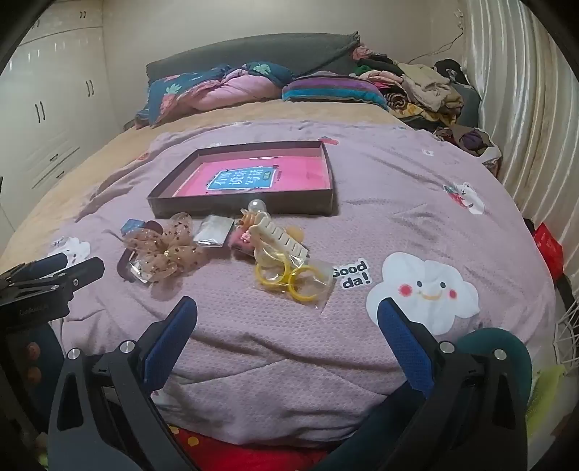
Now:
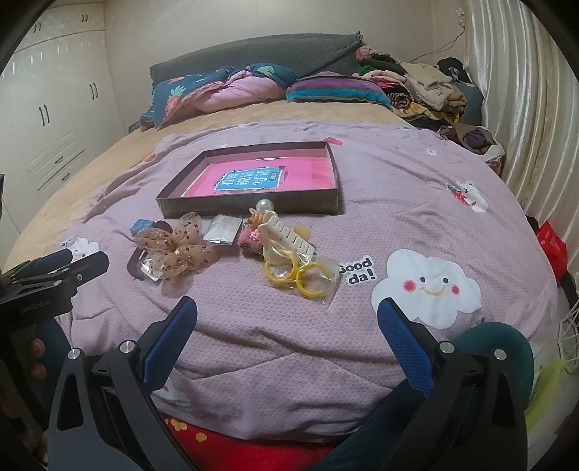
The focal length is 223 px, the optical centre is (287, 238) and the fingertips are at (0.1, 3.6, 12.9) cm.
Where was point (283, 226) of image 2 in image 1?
[276, 227]
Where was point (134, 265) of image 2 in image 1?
[123, 266]
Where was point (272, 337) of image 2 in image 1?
[263, 343]
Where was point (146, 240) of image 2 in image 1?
[135, 241]
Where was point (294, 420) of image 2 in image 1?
[287, 426]
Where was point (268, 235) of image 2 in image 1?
[259, 237]
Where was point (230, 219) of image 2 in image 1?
[221, 219]
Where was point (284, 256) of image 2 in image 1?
[276, 259]
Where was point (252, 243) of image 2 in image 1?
[243, 245]
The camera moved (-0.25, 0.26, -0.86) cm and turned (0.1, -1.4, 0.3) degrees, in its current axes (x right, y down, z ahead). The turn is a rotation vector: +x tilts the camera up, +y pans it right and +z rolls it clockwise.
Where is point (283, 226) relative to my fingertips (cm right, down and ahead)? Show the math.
Same point in image 1: (276, 227)
Lens distortion: small
Corrected for the turn = (276, 227) rotated by (-0.1, 1.4, -0.3) degrees = (281, 227)
Disparity in x = 281 − 283 = -2 px, too small to triangulate
Estimated depth ≈ 25.4 cm
Right of the camera = (x − centre x) × depth / focal length = (283 − 287) × 25.4 / 223 = -0.5 cm
Down from the camera = (y − centre y) × depth / focal length = (226 − 238) × 25.4 / 223 = -1.4 cm
From the fingertips = (right, down, depth) − fingertips = (-0.5, -1.4, 25.4) − (0.1, 3.6, 12.9) = (-0.6, -5.0, 12.5) cm
Would the fingertips close on that exact spot? no
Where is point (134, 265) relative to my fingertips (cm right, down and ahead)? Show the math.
Same point in image 1: (123, 266)
Lens distortion: too large to triangulate
Estimated depth ≈ 25.6 cm
Right of the camera ≈ -21.5 cm
Down from the camera ≈ 3.8 cm
From the fingertips = (right, down, depth) − fingertips = (-21.5, 3.8, 25.6) − (0.1, 3.6, 12.9) = (-21.6, 0.2, 12.7) cm
Would the fingertips close on that exact spot? no
